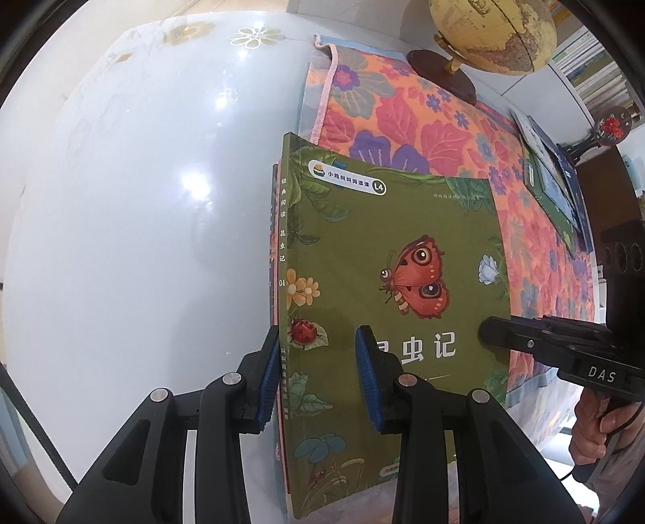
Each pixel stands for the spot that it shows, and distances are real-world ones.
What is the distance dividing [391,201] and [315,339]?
0.09 m

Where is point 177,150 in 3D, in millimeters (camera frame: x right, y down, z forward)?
(-120, -99, 165)

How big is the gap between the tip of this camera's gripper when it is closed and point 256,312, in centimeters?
5.0

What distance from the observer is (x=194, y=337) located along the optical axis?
14.5 centimetres

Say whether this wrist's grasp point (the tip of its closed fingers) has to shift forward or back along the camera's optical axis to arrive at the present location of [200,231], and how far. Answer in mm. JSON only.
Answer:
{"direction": "forward", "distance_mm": 28}

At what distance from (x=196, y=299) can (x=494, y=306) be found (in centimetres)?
20.6

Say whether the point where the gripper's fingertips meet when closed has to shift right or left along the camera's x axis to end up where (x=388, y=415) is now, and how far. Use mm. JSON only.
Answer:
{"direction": "right", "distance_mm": 22}

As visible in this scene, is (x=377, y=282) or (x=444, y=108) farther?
(x=444, y=108)

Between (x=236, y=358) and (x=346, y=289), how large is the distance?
87 mm

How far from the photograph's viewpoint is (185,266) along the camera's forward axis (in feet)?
0.50

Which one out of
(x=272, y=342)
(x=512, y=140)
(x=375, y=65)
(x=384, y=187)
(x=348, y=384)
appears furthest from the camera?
(x=512, y=140)

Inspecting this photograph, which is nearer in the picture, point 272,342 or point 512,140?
point 272,342

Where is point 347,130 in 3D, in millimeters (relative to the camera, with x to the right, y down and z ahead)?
(24, -122, 194)

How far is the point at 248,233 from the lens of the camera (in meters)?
0.17

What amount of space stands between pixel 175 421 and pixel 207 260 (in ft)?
0.38

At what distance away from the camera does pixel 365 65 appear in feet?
0.71

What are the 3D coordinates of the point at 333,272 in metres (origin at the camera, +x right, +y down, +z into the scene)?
(0.007, 0.002, 0.127)

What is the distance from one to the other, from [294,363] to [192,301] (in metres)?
0.09

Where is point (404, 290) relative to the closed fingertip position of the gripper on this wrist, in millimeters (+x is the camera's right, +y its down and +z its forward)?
(50, -22, 10)

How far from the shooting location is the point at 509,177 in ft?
0.84

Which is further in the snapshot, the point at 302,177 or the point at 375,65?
the point at 375,65

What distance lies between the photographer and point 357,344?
11.6 centimetres

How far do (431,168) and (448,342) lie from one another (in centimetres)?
16.7

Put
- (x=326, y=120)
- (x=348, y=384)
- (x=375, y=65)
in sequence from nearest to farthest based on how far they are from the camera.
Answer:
(x=348, y=384) → (x=326, y=120) → (x=375, y=65)

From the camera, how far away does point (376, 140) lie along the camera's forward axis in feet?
0.66

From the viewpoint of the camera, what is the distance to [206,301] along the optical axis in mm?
152

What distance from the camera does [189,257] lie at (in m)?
0.15
